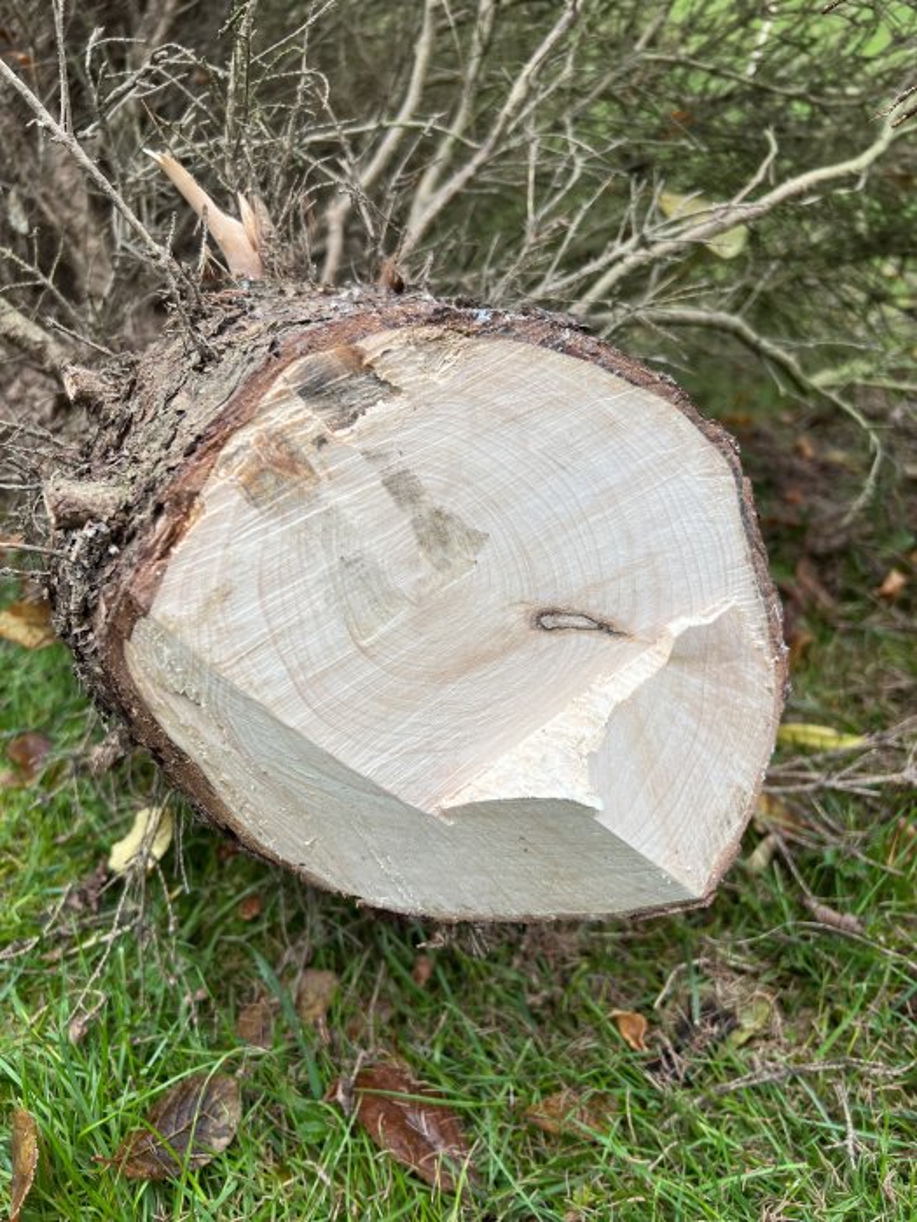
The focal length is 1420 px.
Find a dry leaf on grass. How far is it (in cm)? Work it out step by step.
Location: (182, 1130)
Edge pixels: (123, 1173), (238, 1086)
Span in pixels = √((238 - 123)² + (1173 - 1086)²) = 144 px
Physical span ≈ 8.4 cm
Depth = focal length × physical span / span in pixels = 1420 × 8.4 / 144 = 82.8 cm
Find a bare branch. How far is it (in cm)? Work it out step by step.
Location: (718, 222)
Edge pixels: (565, 285), (900, 131)
Span in pixels = √((900 - 565)² + (285 - 131)²) = 369 px
Physical span ≈ 25.9 cm
Depth = focal length × physical span / span in pixels = 1420 × 25.9 / 369 = 99.7 cm
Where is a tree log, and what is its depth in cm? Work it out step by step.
Location: (427, 603)
Edge pixels: (96, 430), (762, 775)
Span in pixels = √((762 - 96)² + (775 - 430)²) = 750 px
Physical span ≈ 38.8 cm
Depth = focal length × physical span / span in pixels = 1420 × 38.8 / 750 = 73.5 cm
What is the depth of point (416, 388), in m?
0.700
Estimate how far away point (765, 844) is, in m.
0.982
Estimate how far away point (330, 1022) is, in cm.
89.8
